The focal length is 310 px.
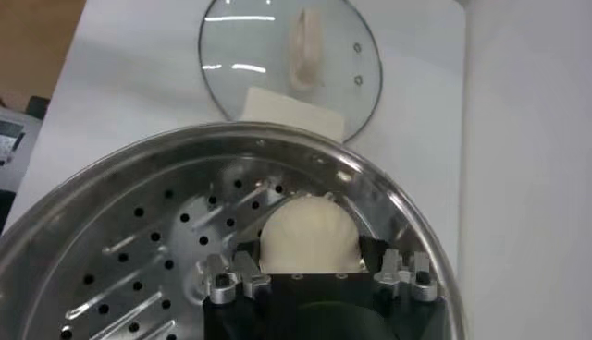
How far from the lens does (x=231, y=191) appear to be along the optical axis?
24.8cm

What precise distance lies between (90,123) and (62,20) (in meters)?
1.037

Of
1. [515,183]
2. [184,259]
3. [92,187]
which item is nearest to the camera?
[92,187]

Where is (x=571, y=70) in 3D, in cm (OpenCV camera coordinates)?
(36.7, -14.1, 40.6)

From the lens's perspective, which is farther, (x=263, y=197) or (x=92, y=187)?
(x=263, y=197)

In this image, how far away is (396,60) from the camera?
0.517 meters

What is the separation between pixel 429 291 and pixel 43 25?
143.0cm

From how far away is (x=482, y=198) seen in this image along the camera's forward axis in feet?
1.616

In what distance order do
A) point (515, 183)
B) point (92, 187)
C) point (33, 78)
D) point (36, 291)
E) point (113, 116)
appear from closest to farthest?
point (36, 291) → point (92, 187) → point (113, 116) → point (515, 183) → point (33, 78)

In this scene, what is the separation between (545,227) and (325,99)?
0.342m

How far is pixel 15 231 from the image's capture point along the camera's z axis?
16.9 centimetres

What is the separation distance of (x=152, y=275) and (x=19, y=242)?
8.2cm

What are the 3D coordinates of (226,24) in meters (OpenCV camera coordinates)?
(-0.104, -0.216, 0.434)

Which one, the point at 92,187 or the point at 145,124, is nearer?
the point at 92,187

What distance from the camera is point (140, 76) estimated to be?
0.388 metres

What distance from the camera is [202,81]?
1.347 feet

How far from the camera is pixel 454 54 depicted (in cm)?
56.4

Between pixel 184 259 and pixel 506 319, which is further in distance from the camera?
pixel 506 319

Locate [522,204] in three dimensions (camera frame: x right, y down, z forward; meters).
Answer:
(0.318, 0.041, 0.429)

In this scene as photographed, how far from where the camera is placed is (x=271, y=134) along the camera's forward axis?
0.220 meters

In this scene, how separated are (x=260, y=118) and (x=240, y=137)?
2.0 cm

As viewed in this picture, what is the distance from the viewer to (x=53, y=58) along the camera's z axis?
3.401ft

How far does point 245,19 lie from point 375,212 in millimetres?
349
